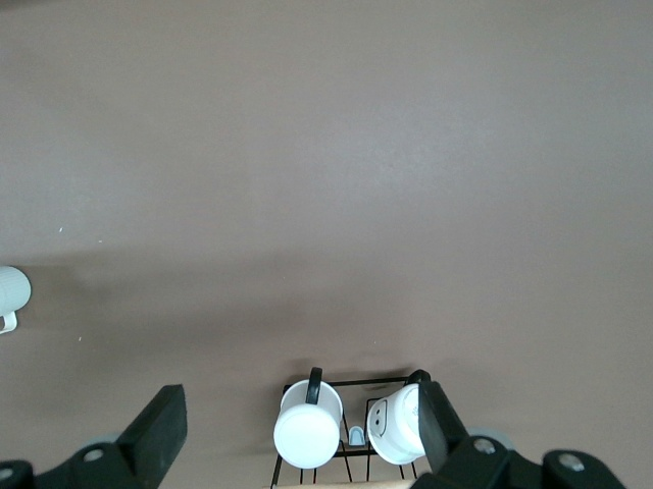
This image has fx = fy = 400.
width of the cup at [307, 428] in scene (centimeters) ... 8.3
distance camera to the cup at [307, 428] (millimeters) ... 523
